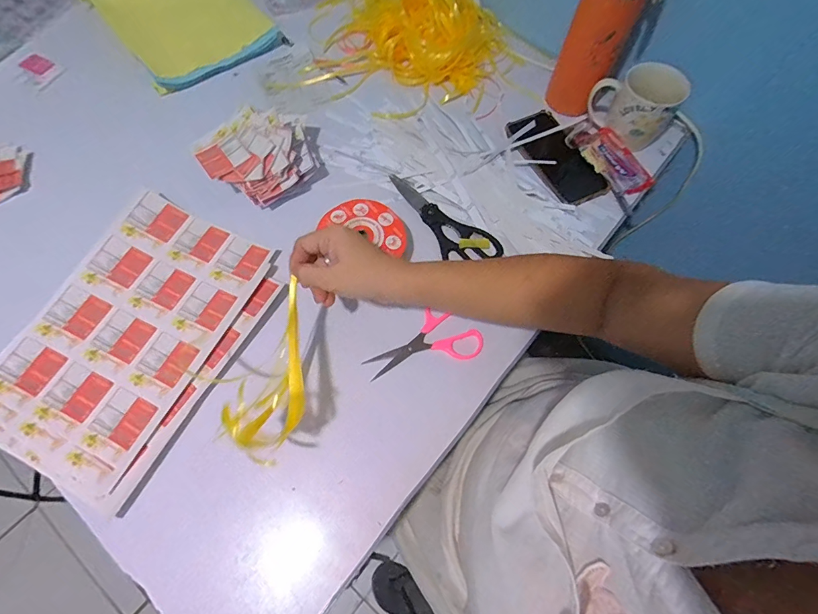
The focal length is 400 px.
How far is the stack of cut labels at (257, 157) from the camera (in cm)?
54.8
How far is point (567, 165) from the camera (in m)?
0.580
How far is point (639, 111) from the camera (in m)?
0.538
